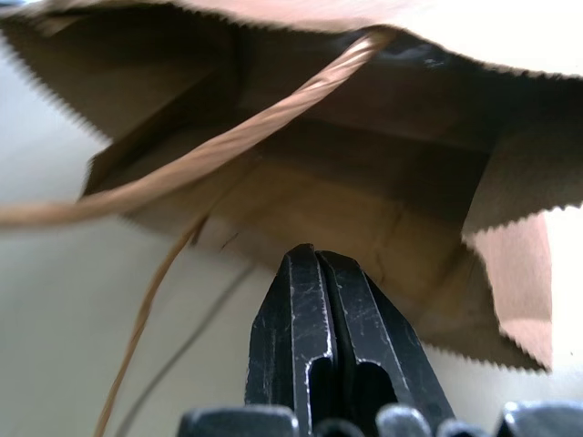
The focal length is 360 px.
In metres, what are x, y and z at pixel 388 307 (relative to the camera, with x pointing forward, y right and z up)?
(0.068, 0.019, -0.017)

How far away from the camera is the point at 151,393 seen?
0.120 m

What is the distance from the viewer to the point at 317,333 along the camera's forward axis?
6.0cm

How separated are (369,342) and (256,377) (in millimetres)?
20

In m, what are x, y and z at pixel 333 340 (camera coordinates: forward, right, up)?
(0.061, 0.008, -0.021)

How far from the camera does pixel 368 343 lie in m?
0.060

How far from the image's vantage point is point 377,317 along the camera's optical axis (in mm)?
65

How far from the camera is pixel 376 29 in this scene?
0.066 metres

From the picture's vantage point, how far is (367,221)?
126 millimetres

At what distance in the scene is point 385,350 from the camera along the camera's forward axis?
0.060m

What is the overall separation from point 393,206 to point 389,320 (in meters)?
0.069

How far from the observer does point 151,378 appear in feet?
0.403

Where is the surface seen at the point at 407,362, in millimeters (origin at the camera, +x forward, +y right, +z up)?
(59, 20, -24)

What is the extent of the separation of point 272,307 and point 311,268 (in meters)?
0.012

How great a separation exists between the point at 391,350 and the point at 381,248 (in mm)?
59

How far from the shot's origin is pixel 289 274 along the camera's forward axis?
0.240 ft

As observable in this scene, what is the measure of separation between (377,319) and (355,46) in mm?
50
